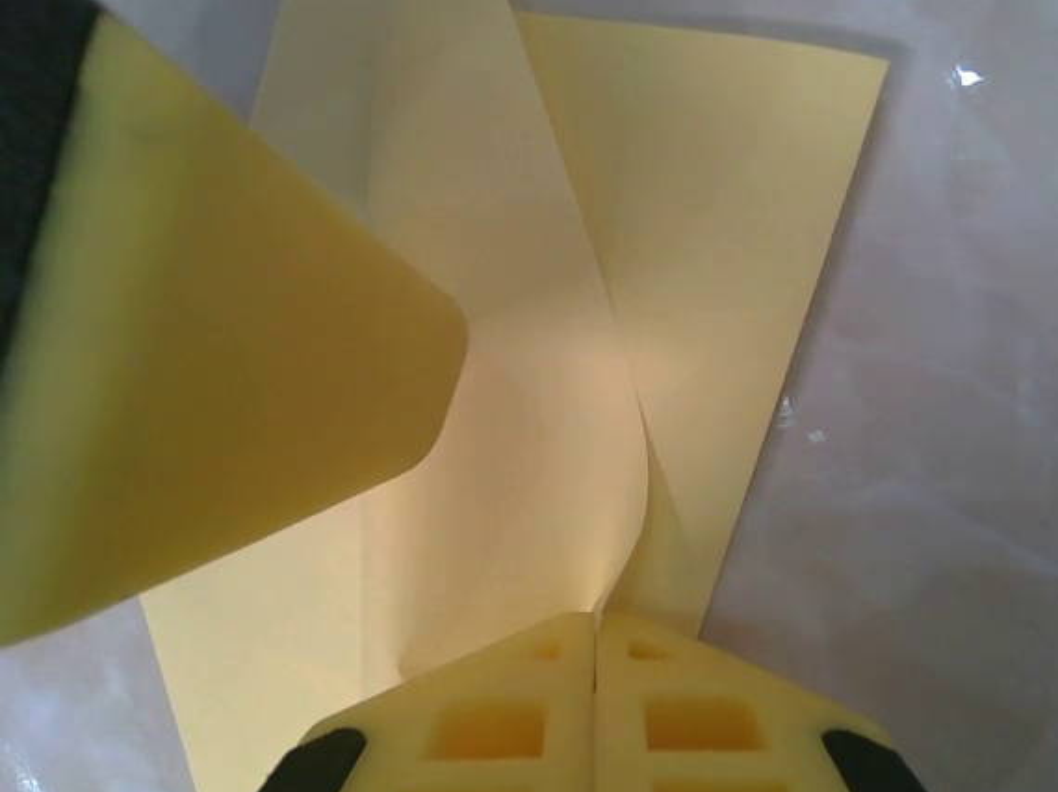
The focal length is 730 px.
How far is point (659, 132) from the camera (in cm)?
9.4
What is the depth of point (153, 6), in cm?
12.7
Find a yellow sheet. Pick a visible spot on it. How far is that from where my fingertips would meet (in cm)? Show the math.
Where the fingertips would meet: at (599, 650), depth ≈ 9.3 cm
Yellow sheet: at (711, 145), depth ≈ 9.1 cm
Forward = object depth − fingertip depth = 9.1 − 9.3 = -0.2 cm
Right of the fingertips ≈ 1.4 cm
Down from the fingertips ≈ -6.4 cm
Straight-line distance = √(forward² + right² + down²) = √((-0.2)² + 1.4² + (-6.4)²) = 6.6 cm
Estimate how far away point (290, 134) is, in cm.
11.5
